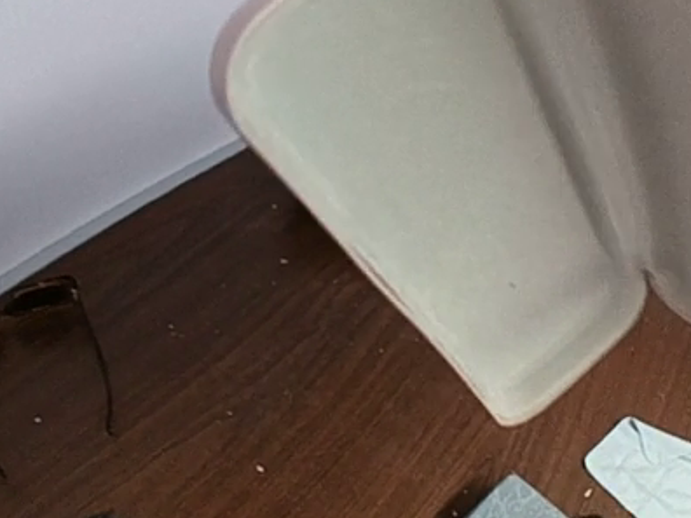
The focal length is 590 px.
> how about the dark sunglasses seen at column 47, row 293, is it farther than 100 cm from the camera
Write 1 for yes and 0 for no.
0
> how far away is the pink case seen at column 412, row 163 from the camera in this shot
11.5 cm
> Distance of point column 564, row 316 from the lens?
16.2 cm
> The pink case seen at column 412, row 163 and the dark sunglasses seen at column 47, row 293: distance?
44.4 cm
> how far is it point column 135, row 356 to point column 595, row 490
40.8 cm
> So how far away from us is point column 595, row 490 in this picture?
44.6 cm
